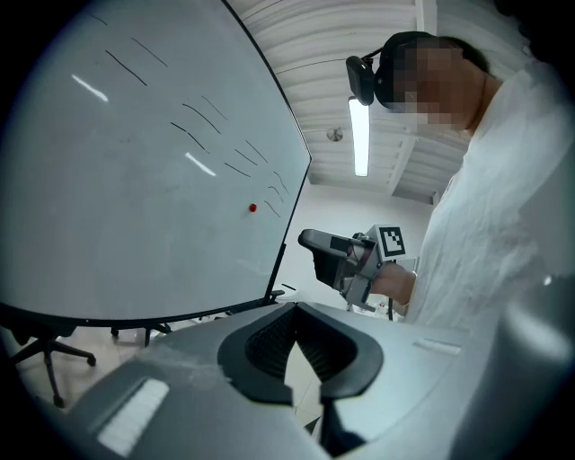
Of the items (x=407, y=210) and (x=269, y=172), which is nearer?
(x=269, y=172)

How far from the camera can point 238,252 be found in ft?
1.502

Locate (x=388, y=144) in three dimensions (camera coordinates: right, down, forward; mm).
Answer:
(1386, -1231, 1459)

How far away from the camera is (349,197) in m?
2.480

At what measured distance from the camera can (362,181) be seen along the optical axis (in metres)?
2.413

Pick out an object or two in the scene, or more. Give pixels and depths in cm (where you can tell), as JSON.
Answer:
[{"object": "whiteboard", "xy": [136, 179]}, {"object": "small red magnet", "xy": [252, 207], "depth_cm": 46.8}]

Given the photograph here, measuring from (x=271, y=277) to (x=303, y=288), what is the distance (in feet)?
5.604

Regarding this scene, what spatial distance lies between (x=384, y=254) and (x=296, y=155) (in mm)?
629

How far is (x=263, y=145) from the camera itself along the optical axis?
1.434 ft

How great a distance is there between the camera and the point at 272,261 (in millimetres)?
671

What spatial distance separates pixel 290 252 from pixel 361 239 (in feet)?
7.451

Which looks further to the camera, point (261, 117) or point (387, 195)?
point (387, 195)

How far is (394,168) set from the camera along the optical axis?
1746mm

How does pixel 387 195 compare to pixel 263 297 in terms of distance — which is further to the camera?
pixel 387 195

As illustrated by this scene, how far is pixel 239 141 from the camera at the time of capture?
0.348 m

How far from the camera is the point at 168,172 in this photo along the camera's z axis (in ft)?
0.707

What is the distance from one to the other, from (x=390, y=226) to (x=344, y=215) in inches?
92.62

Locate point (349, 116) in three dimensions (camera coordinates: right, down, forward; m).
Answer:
(0.750, -1.464, 1.331)
